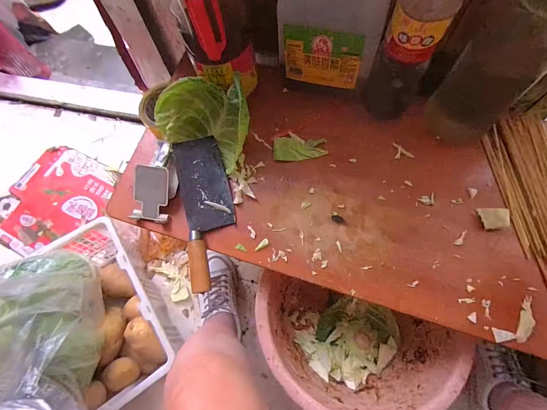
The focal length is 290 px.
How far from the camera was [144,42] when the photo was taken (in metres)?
0.631

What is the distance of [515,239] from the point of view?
45.9 cm

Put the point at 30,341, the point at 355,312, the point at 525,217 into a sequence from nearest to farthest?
the point at 30,341
the point at 525,217
the point at 355,312

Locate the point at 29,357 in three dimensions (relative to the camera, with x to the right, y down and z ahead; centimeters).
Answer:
(-32.5, 20.3, 39.2)

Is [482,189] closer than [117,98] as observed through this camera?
Yes

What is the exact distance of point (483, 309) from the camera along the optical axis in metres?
0.433

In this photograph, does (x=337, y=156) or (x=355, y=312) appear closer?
(x=337, y=156)

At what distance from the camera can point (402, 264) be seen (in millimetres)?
463

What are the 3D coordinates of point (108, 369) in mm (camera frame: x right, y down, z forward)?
(-324, 324, 580)

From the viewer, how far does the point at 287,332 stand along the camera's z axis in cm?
65.2

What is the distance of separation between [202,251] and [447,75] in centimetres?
50.0

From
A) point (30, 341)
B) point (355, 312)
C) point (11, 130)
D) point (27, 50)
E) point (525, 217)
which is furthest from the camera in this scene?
point (27, 50)

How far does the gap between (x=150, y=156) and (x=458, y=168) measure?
0.549 meters

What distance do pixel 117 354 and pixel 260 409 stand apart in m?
0.464

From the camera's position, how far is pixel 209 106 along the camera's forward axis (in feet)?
1.721

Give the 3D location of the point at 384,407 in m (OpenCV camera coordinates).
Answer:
(0.197, 0.360, 0.524)

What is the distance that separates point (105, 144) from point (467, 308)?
98.4cm

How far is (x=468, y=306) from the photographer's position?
1.435 ft

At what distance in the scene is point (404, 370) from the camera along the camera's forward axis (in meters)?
0.599

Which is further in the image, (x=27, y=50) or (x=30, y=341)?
(x=27, y=50)

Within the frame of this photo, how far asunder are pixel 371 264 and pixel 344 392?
293 millimetres

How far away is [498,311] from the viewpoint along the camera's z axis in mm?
431

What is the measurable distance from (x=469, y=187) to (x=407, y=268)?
6.87 inches
